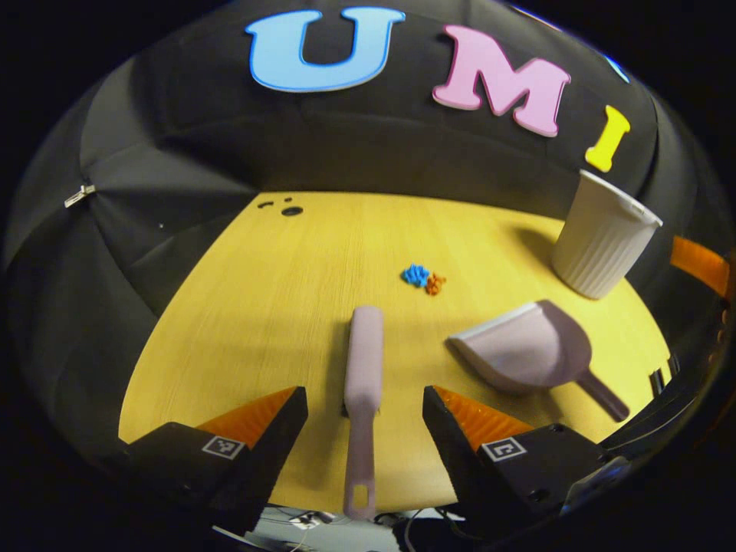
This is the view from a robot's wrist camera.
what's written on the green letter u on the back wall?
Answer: the u is light blue, not green, and nothing's written on it
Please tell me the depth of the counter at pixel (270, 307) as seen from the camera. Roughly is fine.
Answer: About 33 centimeters
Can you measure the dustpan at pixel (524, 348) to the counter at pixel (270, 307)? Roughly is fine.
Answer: About 37 centimeters
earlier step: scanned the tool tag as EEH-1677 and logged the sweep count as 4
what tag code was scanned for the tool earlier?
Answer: the tool tag was scanned as EEH-1677.
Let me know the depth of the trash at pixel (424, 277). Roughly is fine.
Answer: About 37 centimeters
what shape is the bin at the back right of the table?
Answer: it's a round, ribbed cup shape that's open at the top.
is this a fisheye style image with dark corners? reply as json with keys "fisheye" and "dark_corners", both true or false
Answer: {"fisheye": true, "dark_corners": true}
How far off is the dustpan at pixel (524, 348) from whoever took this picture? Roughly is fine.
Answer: About 28 centimeters
